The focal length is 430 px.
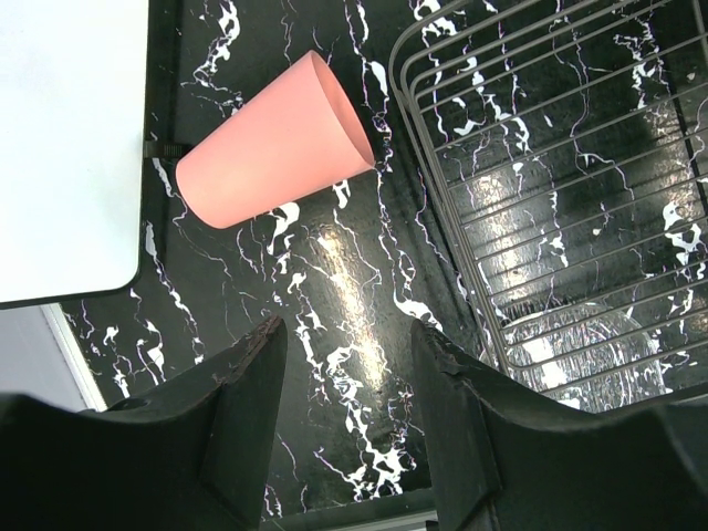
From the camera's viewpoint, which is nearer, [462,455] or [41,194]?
[462,455]

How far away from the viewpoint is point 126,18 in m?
0.308

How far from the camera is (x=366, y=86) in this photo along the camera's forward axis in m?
0.337

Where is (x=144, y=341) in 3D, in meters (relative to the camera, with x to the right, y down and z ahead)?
(-0.199, 0.068, 0.405)

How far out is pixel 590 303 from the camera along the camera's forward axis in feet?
1.164

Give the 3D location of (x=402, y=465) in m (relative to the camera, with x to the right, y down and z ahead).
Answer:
(0.044, 0.185, 0.406)

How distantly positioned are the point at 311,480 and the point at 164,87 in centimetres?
38.0

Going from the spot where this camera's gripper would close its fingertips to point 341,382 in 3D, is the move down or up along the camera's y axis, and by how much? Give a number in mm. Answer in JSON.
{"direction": "down", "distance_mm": 83}

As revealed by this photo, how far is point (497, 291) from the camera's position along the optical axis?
360 mm

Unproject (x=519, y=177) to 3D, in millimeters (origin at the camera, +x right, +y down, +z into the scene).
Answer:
(129, -73, 339)

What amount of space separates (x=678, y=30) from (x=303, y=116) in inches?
10.94

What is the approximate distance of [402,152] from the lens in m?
0.344

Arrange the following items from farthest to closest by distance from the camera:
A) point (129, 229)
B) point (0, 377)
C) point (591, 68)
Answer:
point (0, 377), point (129, 229), point (591, 68)

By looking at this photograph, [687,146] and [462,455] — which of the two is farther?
[687,146]

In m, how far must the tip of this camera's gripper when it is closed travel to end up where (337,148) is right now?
0.156

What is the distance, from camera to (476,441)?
75 millimetres

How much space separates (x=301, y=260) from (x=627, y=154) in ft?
0.891

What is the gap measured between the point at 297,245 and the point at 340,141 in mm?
124

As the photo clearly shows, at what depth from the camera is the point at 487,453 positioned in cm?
7.0

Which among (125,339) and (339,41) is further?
(125,339)

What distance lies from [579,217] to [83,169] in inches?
14.93

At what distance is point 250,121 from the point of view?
0.929 ft

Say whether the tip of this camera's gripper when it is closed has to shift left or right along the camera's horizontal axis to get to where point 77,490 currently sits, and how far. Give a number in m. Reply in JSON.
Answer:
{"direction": "left", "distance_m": 0.025}

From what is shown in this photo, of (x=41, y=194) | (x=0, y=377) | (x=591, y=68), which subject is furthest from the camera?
(x=0, y=377)

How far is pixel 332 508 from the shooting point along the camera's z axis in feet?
1.395

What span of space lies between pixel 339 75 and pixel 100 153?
190 mm

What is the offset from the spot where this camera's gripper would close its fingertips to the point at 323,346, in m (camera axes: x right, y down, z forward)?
(-0.027, 0.050, 0.238)
